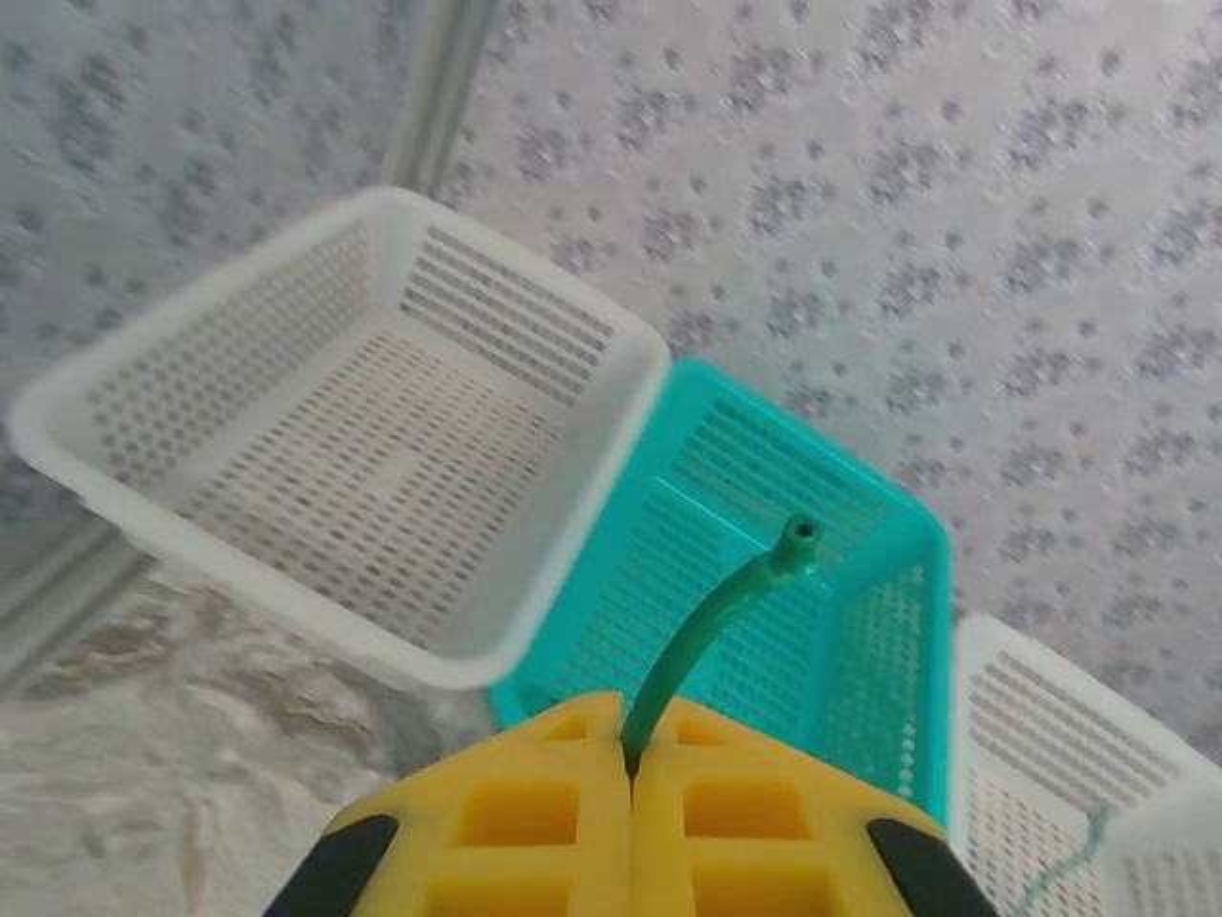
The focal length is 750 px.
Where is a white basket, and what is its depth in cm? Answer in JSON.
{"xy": [375, 428], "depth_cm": 54.1}
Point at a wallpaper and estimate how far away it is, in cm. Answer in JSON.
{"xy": [930, 218], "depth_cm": 51.7}
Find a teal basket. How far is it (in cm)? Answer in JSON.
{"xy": [833, 669], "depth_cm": 57.3}
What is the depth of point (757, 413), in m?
0.596
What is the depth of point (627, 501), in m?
0.602
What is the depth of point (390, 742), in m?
0.413
